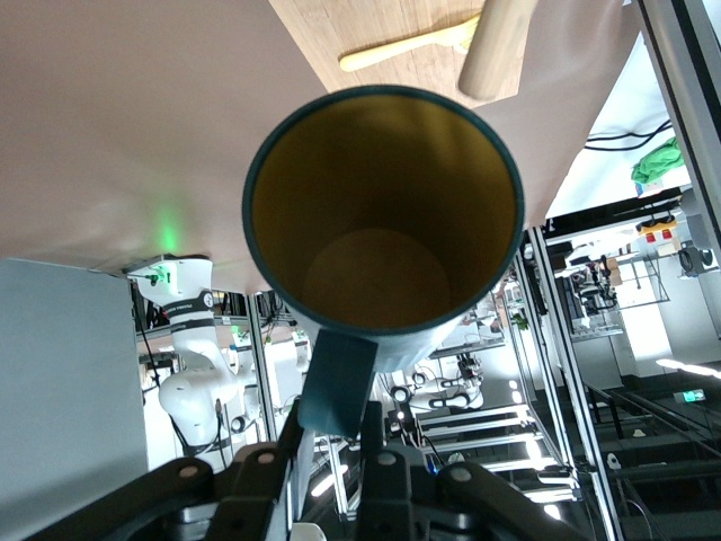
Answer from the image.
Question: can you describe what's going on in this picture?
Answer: a gripper is holding a mug by its handle, with the open end facing the camera. the view looks upside down, with a wooden board and wooden utensils at the top. behind it there are white robot arms and metal frames in a lab-like room.

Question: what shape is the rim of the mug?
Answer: round

Question: Okay, the spot at (523, 174) versus the spot at (375, 23): which one's closer to the camera?
Answer: The spot at (375, 23)

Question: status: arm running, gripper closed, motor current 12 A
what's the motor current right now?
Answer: 12 A

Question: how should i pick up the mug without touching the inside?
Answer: grip it by the handle

Question: distance from camera to the cup located at (384, 209) in inches?
Answer: 7.1 inches

